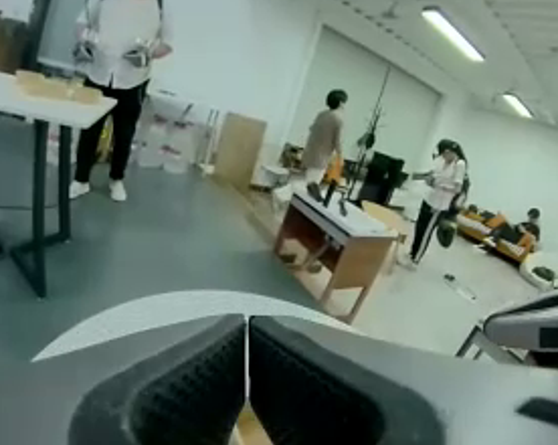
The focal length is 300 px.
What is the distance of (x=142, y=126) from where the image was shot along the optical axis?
2.618 meters

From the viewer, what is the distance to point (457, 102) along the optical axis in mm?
5717

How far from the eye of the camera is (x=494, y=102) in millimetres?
4836

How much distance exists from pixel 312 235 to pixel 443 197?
1.970 m

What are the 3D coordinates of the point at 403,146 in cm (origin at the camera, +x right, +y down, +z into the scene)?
(233.7, -135.0, 542.6)

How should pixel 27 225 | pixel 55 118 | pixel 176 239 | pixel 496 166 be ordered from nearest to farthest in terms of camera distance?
pixel 55 118
pixel 27 225
pixel 176 239
pixel 496 166

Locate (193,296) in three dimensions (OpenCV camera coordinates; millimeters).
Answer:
(-112, 100, 397)

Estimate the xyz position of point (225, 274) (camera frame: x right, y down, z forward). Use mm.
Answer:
(-288, 286, 1664)

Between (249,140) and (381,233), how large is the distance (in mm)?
2560

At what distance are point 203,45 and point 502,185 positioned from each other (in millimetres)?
5879

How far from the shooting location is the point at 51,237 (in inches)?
48.43

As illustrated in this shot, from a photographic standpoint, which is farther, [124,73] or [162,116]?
[162,116]

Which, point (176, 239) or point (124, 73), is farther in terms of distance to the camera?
point (176, 239)

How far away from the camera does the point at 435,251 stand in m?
4.304

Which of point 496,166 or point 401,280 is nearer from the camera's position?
point 401,280

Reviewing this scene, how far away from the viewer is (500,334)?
0.253m

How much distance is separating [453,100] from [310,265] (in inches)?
217.47

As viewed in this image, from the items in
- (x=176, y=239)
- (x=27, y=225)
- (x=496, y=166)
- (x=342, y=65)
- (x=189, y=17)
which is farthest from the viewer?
(x=496, y=166)

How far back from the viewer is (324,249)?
1931 millimetres

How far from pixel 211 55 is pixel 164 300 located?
3.369 m

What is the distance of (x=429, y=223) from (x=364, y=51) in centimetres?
271.7

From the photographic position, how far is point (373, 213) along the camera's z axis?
341.2 cm

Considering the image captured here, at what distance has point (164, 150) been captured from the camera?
2803 millimetres
